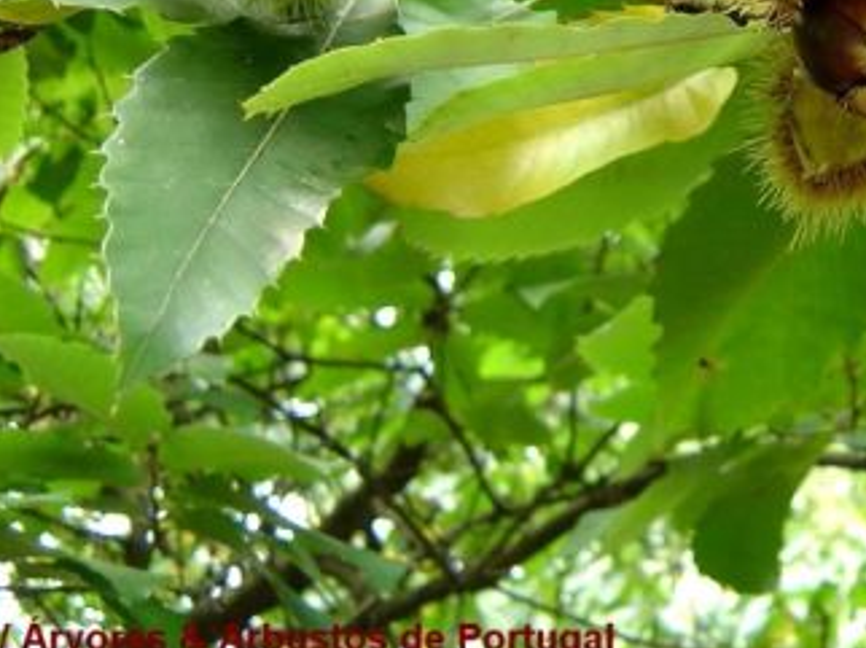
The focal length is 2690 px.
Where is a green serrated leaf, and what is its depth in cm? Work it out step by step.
Pixel: (482, 52)
Endpoints: (246, 100), (746, 30)
Apparent size = √((746 − 246)² + (100 − 30)²) = 505 px
Real size ≈ 8.0 cm
Distance = focal length × real size / apparent size = 2690 × 8.0 / 505 = 42.6 cm
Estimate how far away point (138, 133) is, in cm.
43.3
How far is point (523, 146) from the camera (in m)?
0.49
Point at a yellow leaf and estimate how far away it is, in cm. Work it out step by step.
Pixel: (547, 146)
Endpoints: (377, 192), (732, 90)
Apparent size = √((732 − 377)² + (192 − 90)²) = 369 px
Real size ≈ 6.7 cm
Distance = focal length × real size / apparent size = 2690 × 6.7 / 369 = 48.8 cm
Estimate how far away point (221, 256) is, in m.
0.42
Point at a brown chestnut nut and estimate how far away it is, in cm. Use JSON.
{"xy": [864, 33], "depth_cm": 47.1}
